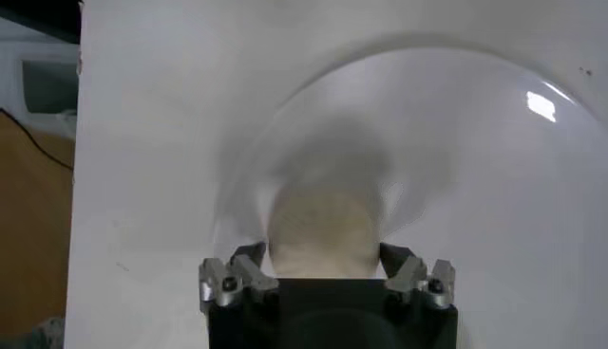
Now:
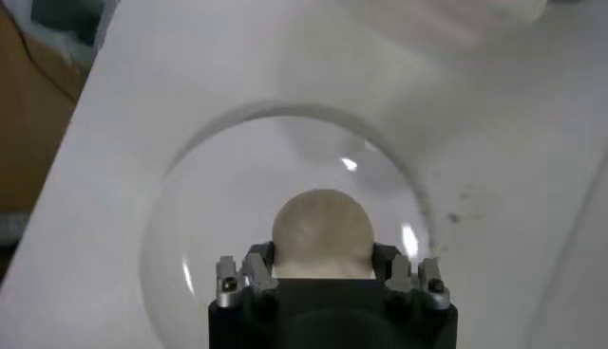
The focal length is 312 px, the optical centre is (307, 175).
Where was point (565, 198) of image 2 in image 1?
out of view
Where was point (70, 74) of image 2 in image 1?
hidden
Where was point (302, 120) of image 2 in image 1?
[382, 59]
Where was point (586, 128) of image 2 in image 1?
out of view
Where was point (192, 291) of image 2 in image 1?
out of view
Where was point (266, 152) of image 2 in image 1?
[347, 125]
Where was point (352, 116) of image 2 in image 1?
[447, 28]
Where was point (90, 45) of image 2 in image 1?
hidden
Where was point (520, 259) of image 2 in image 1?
out of view
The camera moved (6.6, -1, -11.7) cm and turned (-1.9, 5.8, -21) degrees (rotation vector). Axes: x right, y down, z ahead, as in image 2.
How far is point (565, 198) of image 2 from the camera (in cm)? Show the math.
Same point in image 1: out of view, so can't triangulate
Estimated depth ≈ 39.3 cm
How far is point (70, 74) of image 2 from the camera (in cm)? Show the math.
Same point in image 1: hidden, so can't triangulate
Estimated depth ≈ 92.4 cm
